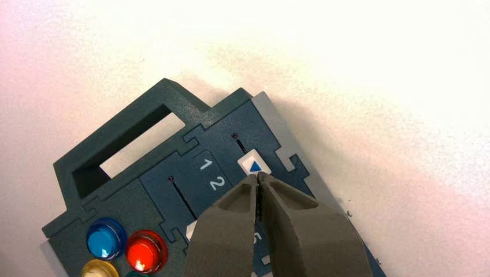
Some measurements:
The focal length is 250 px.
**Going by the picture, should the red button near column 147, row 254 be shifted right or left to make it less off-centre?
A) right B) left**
A) right

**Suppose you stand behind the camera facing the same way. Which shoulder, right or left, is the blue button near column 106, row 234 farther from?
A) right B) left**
A) right

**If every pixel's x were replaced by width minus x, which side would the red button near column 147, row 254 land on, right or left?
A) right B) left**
A) right

